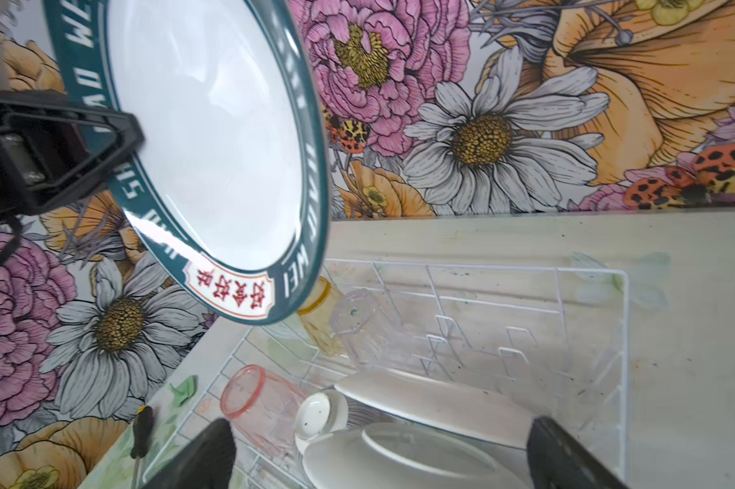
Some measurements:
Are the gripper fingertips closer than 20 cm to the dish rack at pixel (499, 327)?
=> no
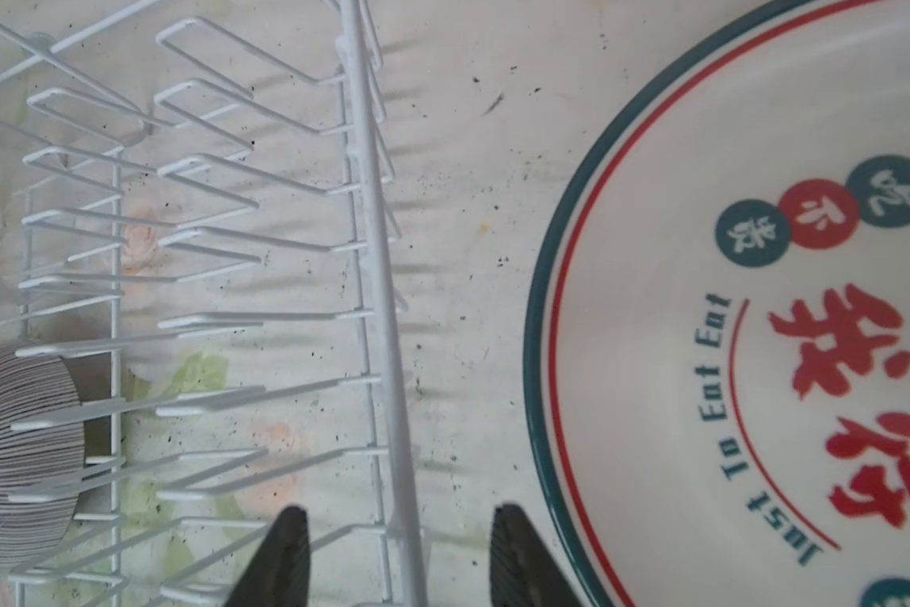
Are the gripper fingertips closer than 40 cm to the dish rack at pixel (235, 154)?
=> yes
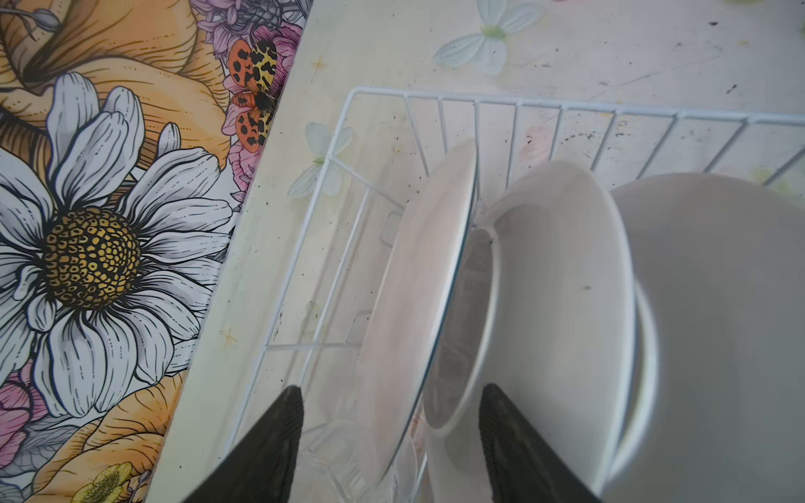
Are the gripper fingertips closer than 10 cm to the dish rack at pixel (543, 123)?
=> no
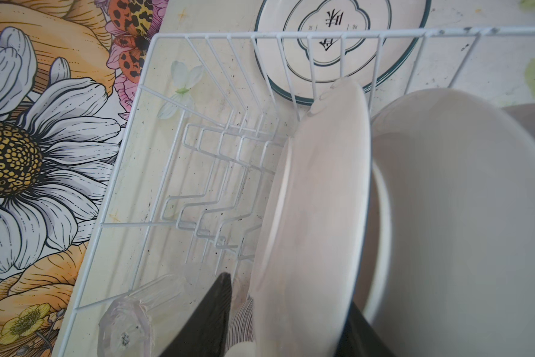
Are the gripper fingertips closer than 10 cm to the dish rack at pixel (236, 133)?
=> no
